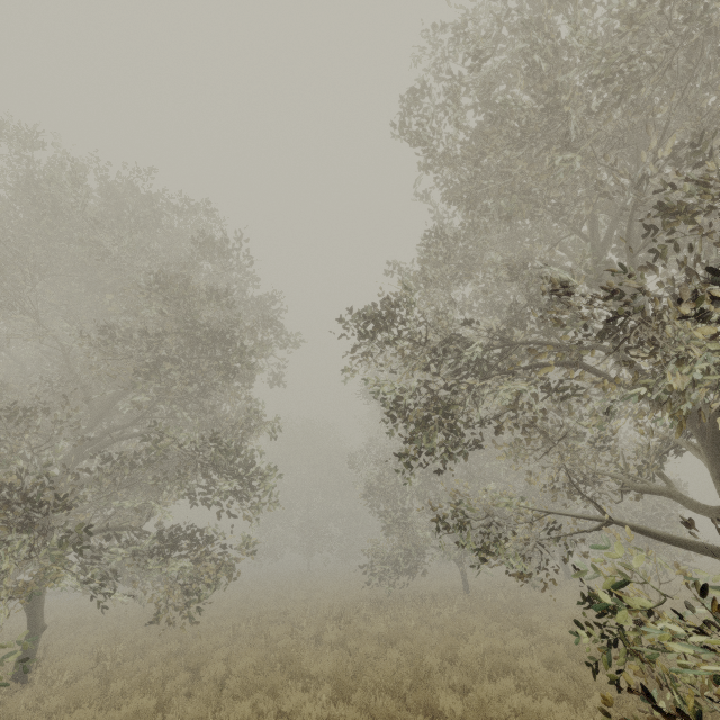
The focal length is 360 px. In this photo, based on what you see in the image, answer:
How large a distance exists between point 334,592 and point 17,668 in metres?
19.4

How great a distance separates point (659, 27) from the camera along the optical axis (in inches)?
215

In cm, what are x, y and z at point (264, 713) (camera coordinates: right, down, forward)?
(-176, 655, 666)

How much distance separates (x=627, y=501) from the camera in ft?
70.1

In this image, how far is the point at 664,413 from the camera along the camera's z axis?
3.06m

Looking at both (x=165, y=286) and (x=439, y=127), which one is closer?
(x=439, y=127)

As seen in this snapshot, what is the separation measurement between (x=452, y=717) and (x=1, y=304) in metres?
14.8

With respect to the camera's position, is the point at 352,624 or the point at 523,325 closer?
the point at 523,325

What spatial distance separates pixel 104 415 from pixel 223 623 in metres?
9.46

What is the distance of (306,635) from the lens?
12.0 meters

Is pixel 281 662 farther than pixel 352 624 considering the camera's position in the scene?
No

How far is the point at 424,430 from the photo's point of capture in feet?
20.9

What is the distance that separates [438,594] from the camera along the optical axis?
17781 mm

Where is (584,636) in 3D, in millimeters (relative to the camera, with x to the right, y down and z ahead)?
(2227, 2741, 3572)

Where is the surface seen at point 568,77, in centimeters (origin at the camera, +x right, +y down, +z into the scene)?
(321, -435, 554)

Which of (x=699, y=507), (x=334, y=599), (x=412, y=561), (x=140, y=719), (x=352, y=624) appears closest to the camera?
(x=699, y=507)

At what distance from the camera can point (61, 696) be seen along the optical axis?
7312 mm

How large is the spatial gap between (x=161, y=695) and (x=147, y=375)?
687 cm

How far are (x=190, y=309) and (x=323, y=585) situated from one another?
23.4 metres

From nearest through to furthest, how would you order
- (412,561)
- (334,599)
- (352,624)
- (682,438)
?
(682,438)
(352,624)
(412,561)
(334,599)

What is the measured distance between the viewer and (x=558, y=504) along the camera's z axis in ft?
56.0
